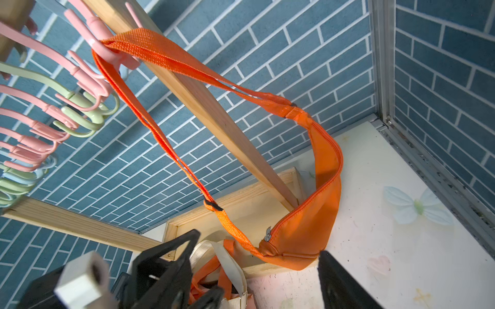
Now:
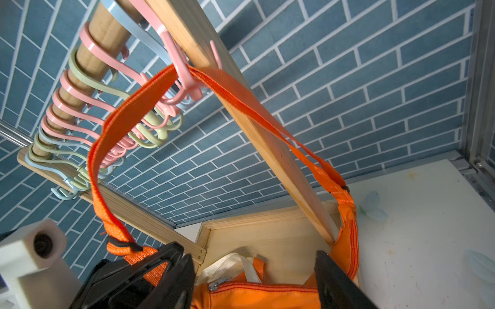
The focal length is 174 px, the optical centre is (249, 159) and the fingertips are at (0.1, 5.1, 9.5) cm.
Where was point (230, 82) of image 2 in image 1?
[151, 38]
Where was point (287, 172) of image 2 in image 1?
[234, 140]
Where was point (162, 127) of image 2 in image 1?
[94, 109]
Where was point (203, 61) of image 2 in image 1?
[124, 28]
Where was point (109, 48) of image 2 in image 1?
[8, 18]
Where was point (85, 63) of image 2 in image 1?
out of view
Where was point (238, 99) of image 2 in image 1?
[164, 55]
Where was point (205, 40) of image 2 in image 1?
[121, 4]
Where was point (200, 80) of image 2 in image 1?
[121, 51]
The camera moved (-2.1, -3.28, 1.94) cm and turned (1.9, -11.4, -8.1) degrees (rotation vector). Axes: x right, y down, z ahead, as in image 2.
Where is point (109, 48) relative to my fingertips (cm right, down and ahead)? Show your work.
In image 1: (8, 18)
Lens distortion: small, but non-square pixels can throw off triangulation
Depth ≈ 17.6 cm
Right of the camera ≈ -14.2 cm
Down from the camera ≈ -10.6 cm
Offset = (right, down, depth) − fingertips = (-14.2, -10.6, 17.6) − (0.1, 5.1, 9.5) = (-14.3, -15.7, 8.1) cm
Would the fingertips close on that exact spot? no
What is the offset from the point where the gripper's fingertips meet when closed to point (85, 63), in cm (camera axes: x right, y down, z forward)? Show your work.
In image 1: out of view, so can't triangulate
Depth ≈ 18.9 cm
Right of the camera ≈ -17.9 cm
Down from the camera ≈ -9.8 cm
Offset = (right, down, depth) − fingertips = (-17.9, -9.8, 18.9) − (0.1, 5.1, 9.5) = (-18.0, -14.9, 9.4) cm
Would the fingertips close on that exact spot? no
